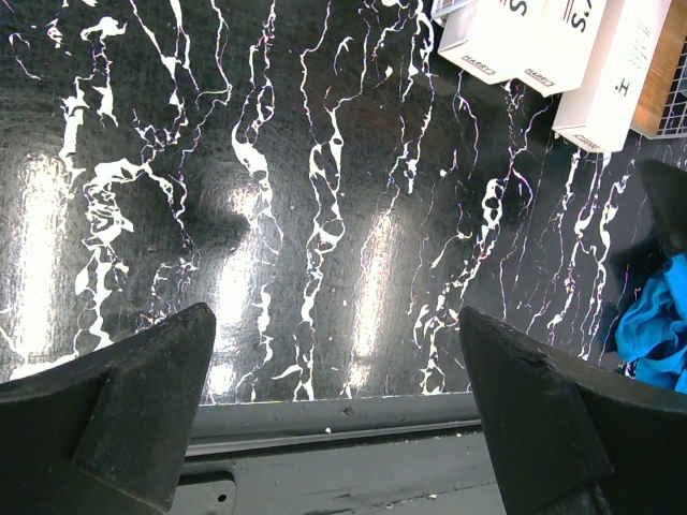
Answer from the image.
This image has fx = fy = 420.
Operator: Camera distance of the box located at (x=487, y=38) in cm? No need to be exact.
Robot: roughly 28 centimetres
Operator: How far do I shift left or right to line up with the box located at (x=487, y=38) in cm? No need to be exact.
Robot: right: 10 centimetres
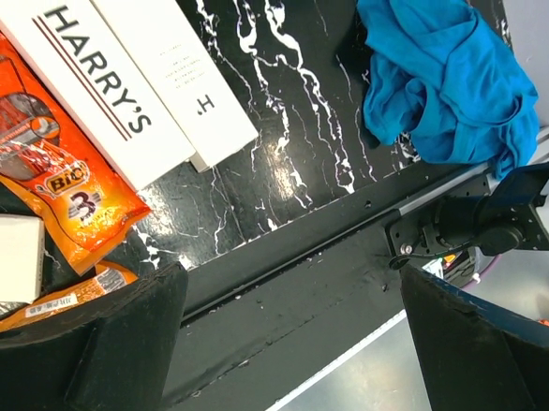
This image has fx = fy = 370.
Operator: Camera distance of the blue cloth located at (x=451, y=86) in cm? No need to be exact.
Robot: roughly 43 centimetres
Operator: How far do I shift left or right to line up with the blue cloth in cm? No need to be exact.
Robot: right: 18 centimetres
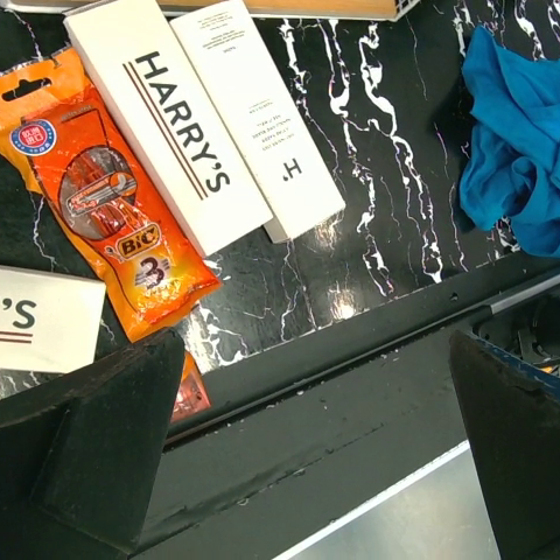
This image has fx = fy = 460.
Operator: Camera distance of the orange BIC razor bag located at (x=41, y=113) in cm? No need to be exact.
Robot: roughly 27 centimetres
Operator: How far do I shift left or right to line up with the orange BIC razor bag in cm? No need to be exact.
Robot: left: 17 centimetres
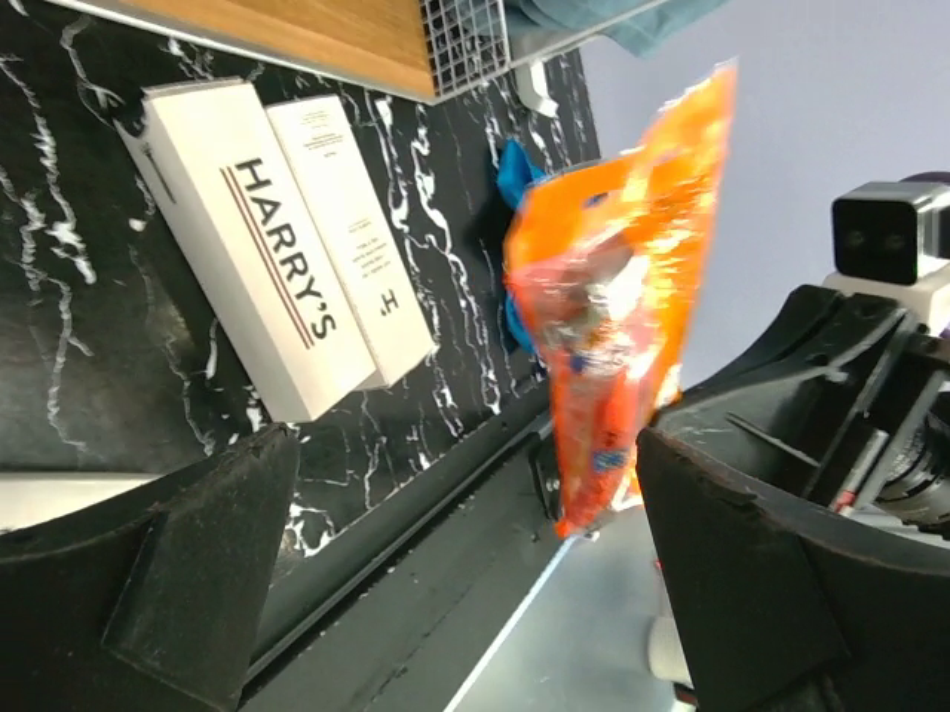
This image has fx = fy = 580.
Operator: Camera distance of the orange bag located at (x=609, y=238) in cm? No need to be exact.
Robot: roughly 15 centimetres
Operator: How far do I shift left or right to line up with the orange bag in cm? No need to be exact.
Robot: right: 4 centimetres
